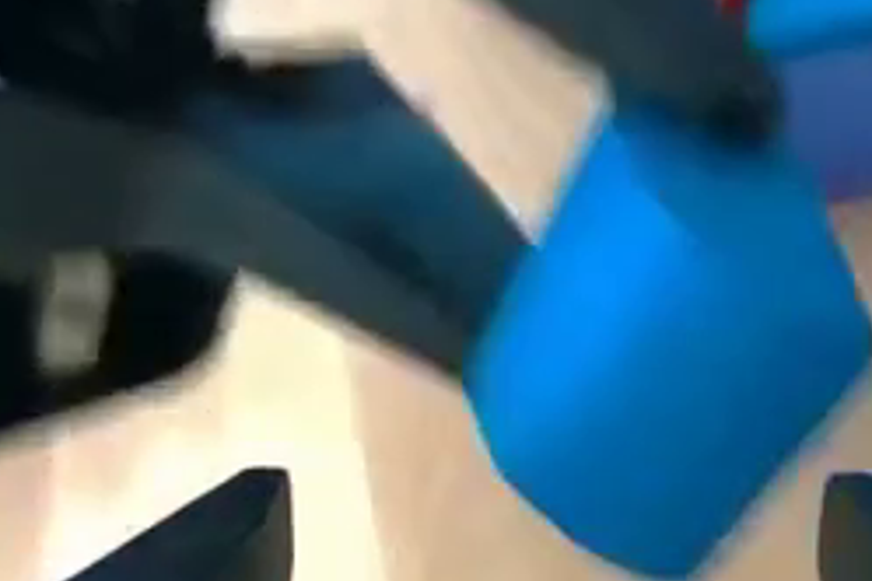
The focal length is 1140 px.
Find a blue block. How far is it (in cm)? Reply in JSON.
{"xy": [677, 348], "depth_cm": 9.7}
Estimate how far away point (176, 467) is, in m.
0.330
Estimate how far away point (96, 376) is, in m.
0.192
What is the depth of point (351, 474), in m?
0.268
